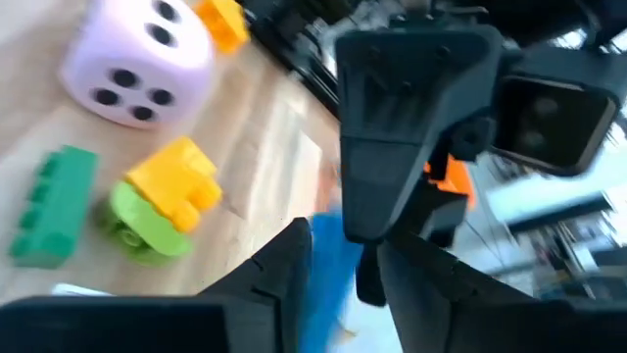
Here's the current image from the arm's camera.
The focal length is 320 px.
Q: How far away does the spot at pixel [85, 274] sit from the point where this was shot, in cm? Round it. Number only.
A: 19
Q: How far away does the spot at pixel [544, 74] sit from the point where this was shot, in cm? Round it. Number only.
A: 14
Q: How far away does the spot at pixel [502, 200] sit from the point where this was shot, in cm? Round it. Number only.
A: 463
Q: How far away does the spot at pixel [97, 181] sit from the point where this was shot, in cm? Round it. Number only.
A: 22
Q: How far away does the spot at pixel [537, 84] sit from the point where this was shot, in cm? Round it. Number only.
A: 14
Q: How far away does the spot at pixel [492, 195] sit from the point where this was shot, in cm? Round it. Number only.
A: 468
